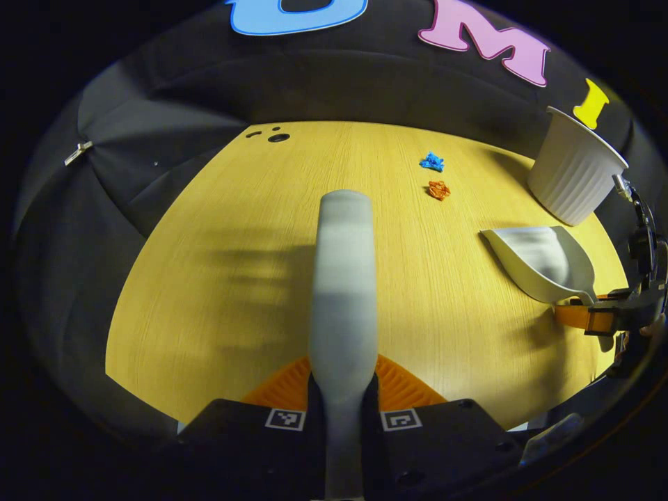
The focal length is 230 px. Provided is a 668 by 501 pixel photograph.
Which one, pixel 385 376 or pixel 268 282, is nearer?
pixel 385 376

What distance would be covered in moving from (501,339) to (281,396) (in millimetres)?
241

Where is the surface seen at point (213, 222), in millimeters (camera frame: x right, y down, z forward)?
(-183, -49, 300)

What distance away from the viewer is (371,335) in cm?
10.7

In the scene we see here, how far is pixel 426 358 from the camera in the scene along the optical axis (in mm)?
181

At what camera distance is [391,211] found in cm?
30.5

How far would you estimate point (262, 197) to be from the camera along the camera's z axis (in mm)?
328

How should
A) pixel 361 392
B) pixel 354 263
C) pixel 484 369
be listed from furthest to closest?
pixel 484 369, pixel 354 263, pixel 361 392

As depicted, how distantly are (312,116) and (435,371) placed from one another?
2.212 ft

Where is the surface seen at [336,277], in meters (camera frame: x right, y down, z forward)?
(0.001, 0.017, 0.119)

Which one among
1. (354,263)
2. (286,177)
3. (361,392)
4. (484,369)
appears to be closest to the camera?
(361,392)

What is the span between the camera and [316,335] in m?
0.106

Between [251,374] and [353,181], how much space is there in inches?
13.16

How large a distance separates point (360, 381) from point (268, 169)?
0.403 metres

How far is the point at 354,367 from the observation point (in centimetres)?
9.5

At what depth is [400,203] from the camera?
1.032 ft

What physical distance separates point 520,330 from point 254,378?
0.306 m

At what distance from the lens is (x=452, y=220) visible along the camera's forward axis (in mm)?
294

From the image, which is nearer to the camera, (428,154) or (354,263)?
(354,263)

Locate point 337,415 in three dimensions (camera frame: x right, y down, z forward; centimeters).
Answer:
(0.1, 9.2, 8.1)

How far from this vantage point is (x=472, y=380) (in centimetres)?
15.9

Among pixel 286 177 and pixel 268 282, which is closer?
pixel 268 282

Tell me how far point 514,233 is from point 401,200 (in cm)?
19.7
